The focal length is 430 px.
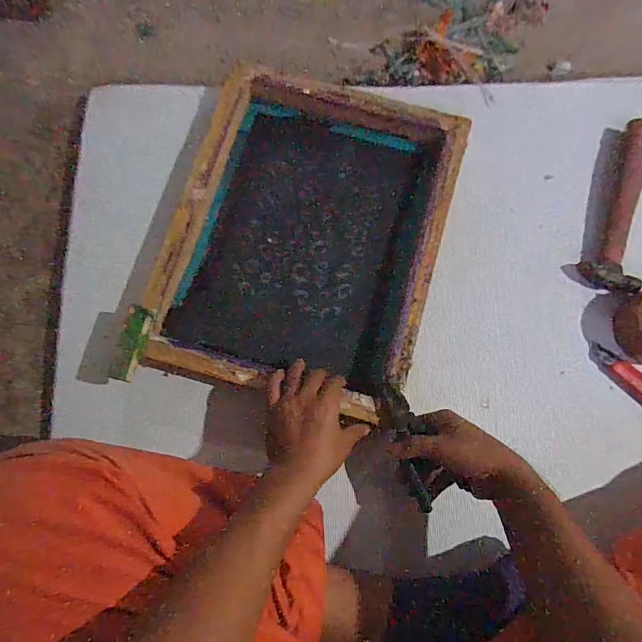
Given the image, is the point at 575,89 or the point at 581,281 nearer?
the point at 581,281

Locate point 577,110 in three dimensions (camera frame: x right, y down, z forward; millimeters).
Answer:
(387, -317, 657)

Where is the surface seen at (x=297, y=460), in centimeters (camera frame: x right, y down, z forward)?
(-2.8, 16.3, 49.7)

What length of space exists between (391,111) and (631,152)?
34.9cm

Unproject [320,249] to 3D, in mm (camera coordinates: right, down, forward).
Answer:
(-1, -100, 614)

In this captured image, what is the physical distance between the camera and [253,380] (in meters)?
0.529

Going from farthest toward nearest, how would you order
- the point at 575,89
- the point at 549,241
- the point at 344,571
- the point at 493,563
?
the point at 575,89 > the point at 549,241 > the point at 344,571 > the point at 493,563

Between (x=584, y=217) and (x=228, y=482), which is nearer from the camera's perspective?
(x=228, y=482)

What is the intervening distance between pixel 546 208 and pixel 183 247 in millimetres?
509

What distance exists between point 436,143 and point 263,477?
19.55 inches

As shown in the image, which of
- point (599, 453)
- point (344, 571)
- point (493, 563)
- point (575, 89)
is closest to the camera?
point (493, 563)

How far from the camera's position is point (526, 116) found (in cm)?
65.7

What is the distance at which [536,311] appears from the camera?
1.968 feet

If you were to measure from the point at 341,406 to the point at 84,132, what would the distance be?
0.543 m

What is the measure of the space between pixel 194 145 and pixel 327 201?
20.1 centimetres

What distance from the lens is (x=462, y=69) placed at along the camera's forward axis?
0.693 metres

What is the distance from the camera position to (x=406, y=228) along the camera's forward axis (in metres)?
0.589

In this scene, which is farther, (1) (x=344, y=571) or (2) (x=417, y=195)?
(2) (x=417, y=195)

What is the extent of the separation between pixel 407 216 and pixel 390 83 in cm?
26.6

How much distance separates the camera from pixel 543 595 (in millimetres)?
394

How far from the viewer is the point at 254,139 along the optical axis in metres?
0.627

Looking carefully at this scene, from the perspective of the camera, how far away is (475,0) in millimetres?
733

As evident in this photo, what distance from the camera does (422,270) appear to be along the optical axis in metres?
0.570
